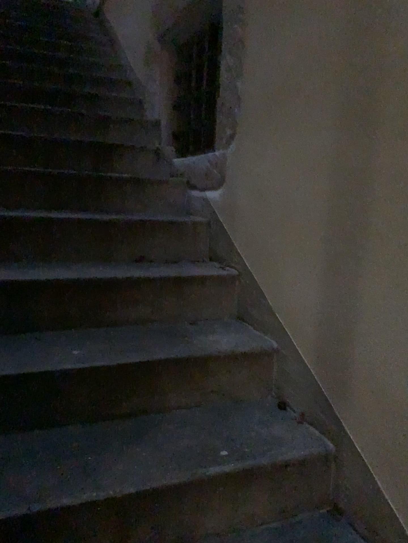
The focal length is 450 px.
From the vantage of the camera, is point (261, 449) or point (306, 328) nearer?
point (261, 449)

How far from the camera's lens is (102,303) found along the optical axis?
1.58 meters

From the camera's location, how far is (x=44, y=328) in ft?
4.91

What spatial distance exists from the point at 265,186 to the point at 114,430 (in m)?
0.91

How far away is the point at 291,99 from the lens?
139cm

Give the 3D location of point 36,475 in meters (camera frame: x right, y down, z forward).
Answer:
(-0.38, 0.48, 1.04)

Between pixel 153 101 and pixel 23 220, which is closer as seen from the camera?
pixel 23 220

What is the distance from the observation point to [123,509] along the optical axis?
3.33 feet

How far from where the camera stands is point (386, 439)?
1.04 meters

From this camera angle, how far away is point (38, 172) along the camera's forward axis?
2090mm

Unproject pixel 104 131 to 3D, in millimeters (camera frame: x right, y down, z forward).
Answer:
(-563, -763, 2578)

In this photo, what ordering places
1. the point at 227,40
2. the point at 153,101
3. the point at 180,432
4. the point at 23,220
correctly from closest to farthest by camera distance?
the point at 180,432, the point at 23,220, the point at 227,40, the point at 153,101

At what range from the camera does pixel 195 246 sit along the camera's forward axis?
199cm

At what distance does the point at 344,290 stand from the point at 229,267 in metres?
0.70

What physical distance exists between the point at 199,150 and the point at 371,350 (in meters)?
1.69

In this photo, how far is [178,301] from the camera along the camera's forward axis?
1682mm

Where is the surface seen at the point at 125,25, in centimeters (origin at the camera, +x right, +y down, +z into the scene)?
(-58, -180, 339)

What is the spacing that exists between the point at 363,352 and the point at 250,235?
0.68m

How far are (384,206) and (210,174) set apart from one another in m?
1.13

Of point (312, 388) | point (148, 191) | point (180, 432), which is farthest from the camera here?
point (148, 191)

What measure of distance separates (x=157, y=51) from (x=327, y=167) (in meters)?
2.15

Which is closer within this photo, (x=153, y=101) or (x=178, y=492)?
(x=178, y=492)

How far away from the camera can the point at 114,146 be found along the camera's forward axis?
2.47 m
